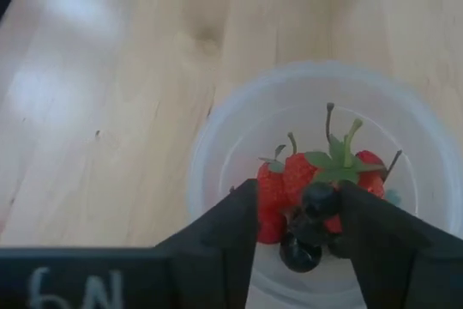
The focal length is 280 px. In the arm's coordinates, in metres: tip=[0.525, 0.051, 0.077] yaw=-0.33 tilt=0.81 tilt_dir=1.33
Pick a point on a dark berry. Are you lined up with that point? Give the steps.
Dark berry: at (321, 199)
Where the gripper would land, going straight down: (297, 201)
Error right in the picture ≈ 0.009 m
Error up in the picture ≈ -0.001 m
Picture right, in the arm's axes = (cos(yaw), sin(yaw)) = (cos(-0.33), sin(-0.33)) = (0.946, -0.324)
Picture up, in the arm's axes = (-sin(yaw), cos(yaw)) = (0.324, 0.946)
Move = error right · picture right + error up · picture up = 0.009 · (0.946, -0.324) + (-0.001) · (0.324, 0.946) = (0.008, -0.004) m
New position = tip + move = (0.525, 0.051) + (0.008, -0.004) = (0.533, 0.047) m
Length of the move = √(0.008² + (-0.004)²) = 0.009 m
Lined up (within 0.02 m)? 0.009 < 0.02, so yes
